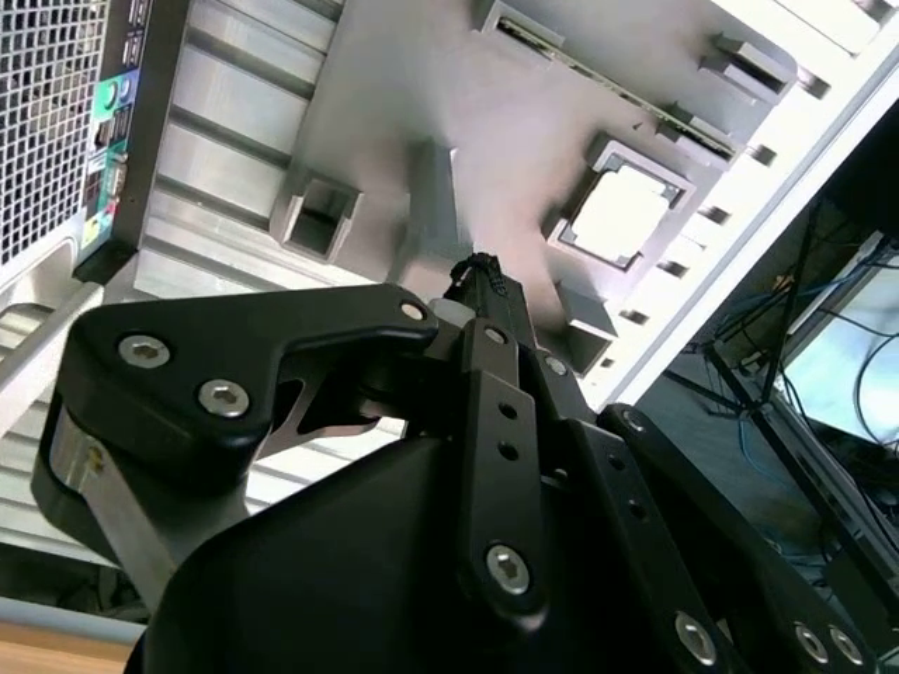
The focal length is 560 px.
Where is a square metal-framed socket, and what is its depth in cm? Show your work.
Pixel: (610, 157)
Opposite edges: (588, 262), (648, 159)
Apparent size = √((648 − 588)² + (262 − 159)²) = 119 px
Real size ≈ 6.4 cm
Distance from the camera = focal length × real size / apparent size = 560 × 6.4 / 119 = 30.1 cm
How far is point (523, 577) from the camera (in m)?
0.066
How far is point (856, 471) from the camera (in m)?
1.671
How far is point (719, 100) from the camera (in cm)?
28.6
